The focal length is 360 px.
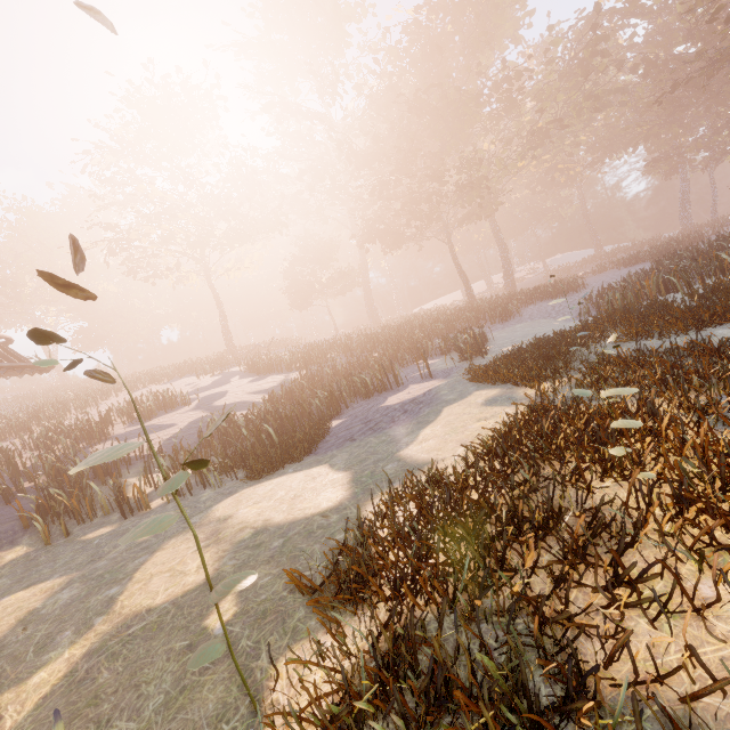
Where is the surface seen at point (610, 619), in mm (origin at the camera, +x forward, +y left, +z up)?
(2545, -1714, -1777)

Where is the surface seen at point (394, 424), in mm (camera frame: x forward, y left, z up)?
(9703, -773, -1592)

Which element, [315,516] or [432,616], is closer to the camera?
[432,616]

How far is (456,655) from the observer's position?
265 cm

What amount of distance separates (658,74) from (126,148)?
5461cm

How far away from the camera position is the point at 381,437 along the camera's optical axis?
8.99m

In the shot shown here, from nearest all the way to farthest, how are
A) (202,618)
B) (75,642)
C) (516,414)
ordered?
(202,618) → (75,642) → (516,414)

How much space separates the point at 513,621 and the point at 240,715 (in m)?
2.29

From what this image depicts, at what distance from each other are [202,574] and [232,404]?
15.6 meters

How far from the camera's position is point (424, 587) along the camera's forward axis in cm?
317

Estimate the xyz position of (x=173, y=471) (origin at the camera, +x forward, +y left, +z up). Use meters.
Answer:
(11.59, 6.07, -3.39)

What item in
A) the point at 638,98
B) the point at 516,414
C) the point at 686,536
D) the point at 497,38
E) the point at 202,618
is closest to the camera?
the point at 686,536

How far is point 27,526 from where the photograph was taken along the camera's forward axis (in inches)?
406

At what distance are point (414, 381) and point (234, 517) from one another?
9.49m

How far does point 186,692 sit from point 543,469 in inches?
180

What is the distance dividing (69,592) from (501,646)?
25.2ft

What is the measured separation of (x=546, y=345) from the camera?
11414 millimetres

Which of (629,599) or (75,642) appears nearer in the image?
(629,599)

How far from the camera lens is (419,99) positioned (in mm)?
32438

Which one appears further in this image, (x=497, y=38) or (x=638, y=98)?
(x=638, y=98)

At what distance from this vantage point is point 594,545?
302cm

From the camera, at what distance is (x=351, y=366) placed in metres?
22.6

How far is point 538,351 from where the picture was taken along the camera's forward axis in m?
10.4
